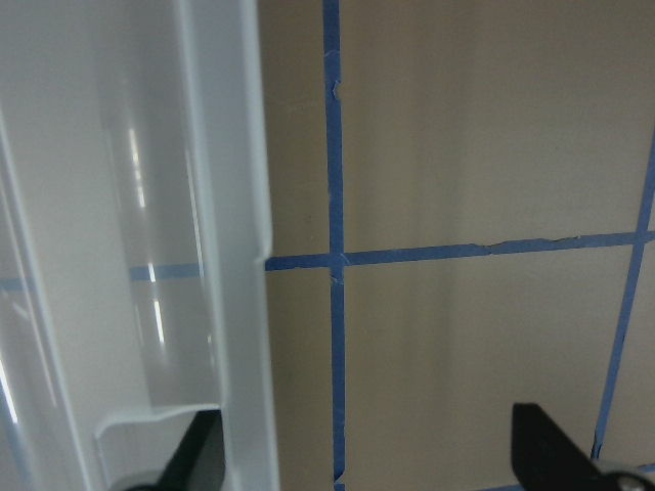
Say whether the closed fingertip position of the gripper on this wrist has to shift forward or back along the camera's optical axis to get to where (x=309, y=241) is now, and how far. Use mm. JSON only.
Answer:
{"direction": "forward", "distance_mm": 168}

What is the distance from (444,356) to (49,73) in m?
0.331

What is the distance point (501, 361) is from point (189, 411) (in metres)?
0.249

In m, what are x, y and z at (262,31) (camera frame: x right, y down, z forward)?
(-0.042, -0.126, 0.281)

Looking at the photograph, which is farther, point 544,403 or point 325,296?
point 544,403

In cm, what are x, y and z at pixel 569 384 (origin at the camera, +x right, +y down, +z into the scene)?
(20.2, 12.1, 40.4)

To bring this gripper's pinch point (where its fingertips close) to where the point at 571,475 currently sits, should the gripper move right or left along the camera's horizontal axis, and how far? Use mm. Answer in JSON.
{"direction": "right", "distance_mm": 45}

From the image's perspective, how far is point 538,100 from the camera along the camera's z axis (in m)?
0.319

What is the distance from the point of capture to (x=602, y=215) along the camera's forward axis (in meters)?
0.355

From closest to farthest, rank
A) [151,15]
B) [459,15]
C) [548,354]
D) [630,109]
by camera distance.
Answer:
[151,15] < [459,15] < [630,109] < [548,354]

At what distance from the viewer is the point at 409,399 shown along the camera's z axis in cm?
38.4

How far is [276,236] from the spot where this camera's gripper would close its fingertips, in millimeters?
183

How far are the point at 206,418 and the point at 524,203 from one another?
0.282 metres

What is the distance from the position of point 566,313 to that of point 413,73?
0.746ft

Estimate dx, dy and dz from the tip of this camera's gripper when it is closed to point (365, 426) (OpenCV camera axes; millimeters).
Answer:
(15, 90, 227)

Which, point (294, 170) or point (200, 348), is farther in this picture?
point (200, 348)

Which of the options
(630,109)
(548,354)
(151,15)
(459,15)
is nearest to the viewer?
(151,15)

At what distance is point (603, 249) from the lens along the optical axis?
365 millimetres

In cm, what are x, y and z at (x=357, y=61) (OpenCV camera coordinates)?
(1.5, -11.2, 29.4)

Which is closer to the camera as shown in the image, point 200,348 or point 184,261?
point 184,261

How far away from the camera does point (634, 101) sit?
0.329 meters

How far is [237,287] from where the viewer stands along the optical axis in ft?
1.087

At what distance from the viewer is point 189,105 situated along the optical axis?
288 millimetres

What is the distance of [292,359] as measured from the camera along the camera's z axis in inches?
14.03

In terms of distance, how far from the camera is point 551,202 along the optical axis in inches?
13.59

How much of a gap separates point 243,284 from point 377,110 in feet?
0.489
